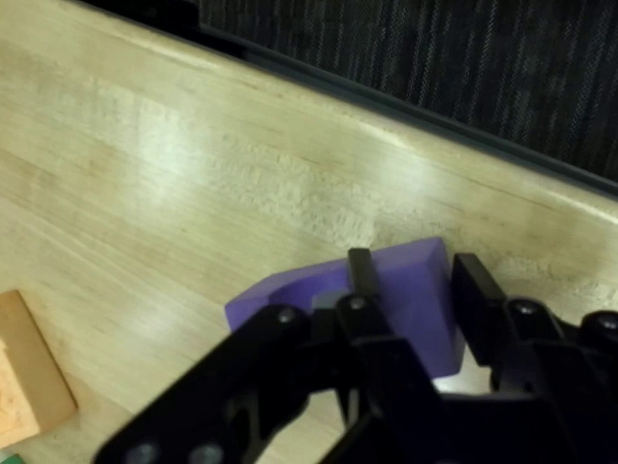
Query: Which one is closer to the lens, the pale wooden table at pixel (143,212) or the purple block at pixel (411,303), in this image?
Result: the purple block
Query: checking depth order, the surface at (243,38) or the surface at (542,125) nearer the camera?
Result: the surface at (542,125)
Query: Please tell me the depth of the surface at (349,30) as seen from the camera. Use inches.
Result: 45.3 inches
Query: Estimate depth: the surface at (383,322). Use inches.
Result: 4.6 inches
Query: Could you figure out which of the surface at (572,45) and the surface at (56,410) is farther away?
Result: the surface at (572,45)
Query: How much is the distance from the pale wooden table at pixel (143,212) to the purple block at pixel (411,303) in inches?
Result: 5.4 inches
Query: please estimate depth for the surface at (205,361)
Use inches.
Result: 4.0 inches
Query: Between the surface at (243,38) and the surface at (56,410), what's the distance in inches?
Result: 45.9 inches
